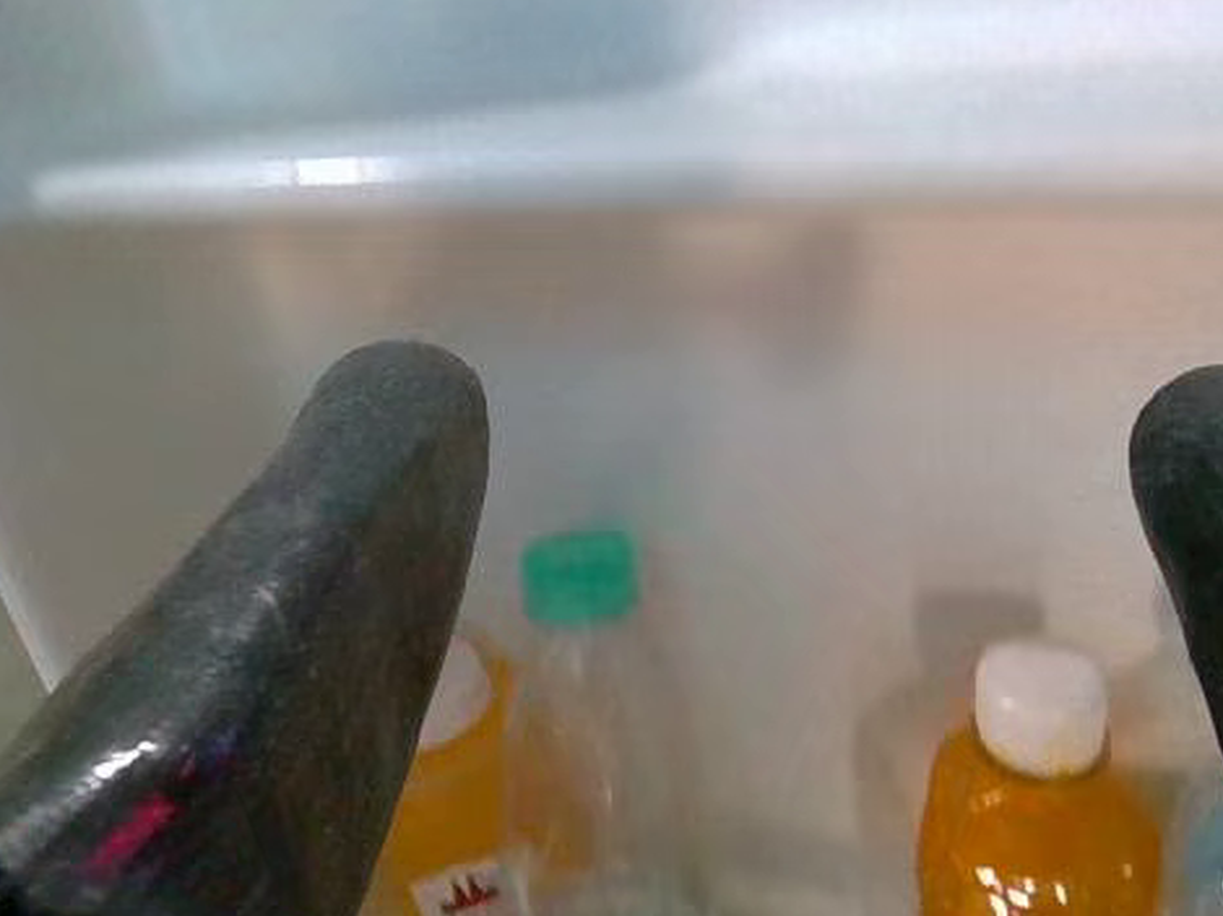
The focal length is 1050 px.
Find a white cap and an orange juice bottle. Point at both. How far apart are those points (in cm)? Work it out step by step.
White cap: pixel (1039, 693), depth: about 22.0 cm
Orange juice bottle: pixel (1039, 841), depth: about 22.1 cm
Gap in the image plane: about 3.2 cm
Depth gap = 22.1 - 22.0 = 0.1 cm
Distance = sqrt(gap in the image plane^2 + depth gap^2) = sqrt(3.2^2 + 0.1^2) = 3.2 cm
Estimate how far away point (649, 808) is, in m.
0.280
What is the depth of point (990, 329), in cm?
21.7
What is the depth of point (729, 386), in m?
0.243
